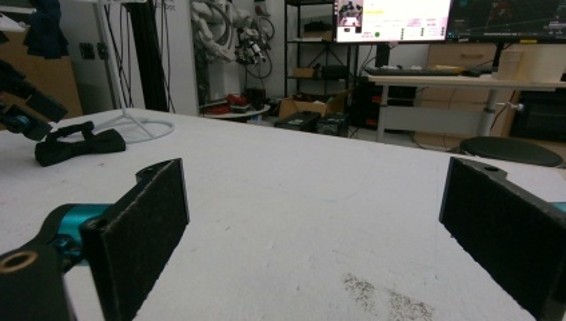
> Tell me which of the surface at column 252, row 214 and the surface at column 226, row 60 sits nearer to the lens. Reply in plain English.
In the depth comparison of the surface at column 252, row 214 and the surface at column 226, row 60, the closer one is the surface at column 252, row 214.
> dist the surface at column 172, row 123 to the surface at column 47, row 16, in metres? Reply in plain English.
The segment joining the surface at column 172, row 123 and the surface at column 47, row 16 has a length of 0.22 metres.
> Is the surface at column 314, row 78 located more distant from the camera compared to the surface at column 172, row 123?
yep
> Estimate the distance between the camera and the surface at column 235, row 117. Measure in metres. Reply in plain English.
The depth of the surface at column 235, row 117 is 2.76 metres.
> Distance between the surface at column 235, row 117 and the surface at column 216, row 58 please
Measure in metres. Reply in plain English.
The vector from the surface at column 235, row 117 to the surface at column 216, row 58 has a length of 0.63 metres.
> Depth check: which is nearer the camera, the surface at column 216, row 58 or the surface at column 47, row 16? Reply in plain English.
Looking at the surface at column 216, row 58 and the surface at column 47, row 16, the camera sits closer to the surface at column 47, row 16.
